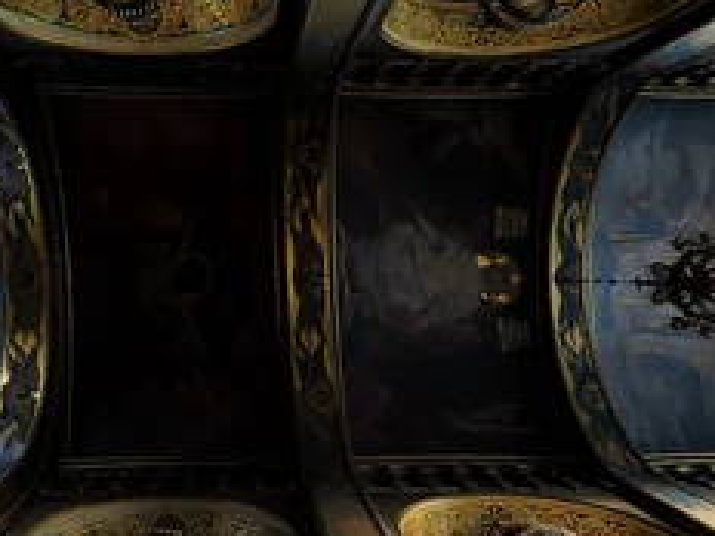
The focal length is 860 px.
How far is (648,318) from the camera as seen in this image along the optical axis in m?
11.1

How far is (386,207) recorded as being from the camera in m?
10.8

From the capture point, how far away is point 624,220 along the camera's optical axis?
1121 centimetres

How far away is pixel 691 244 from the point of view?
723 cm

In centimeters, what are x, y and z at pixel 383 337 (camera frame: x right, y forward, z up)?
(24, 1079, -87)

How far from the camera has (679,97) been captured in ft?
36.4

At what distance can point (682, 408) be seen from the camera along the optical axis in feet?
35.8

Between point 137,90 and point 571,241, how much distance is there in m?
5.45

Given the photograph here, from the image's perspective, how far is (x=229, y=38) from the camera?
940 centimetres

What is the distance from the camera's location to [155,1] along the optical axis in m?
7.78

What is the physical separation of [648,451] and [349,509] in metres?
4.16

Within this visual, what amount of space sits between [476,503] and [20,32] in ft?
22.4

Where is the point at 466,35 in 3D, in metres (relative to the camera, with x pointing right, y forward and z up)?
(1.08, 10.25, 2.53)

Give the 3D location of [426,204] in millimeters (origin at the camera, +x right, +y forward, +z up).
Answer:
(737, 10984, 732)

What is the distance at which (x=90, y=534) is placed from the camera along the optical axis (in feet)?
26.5

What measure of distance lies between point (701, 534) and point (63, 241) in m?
7.18
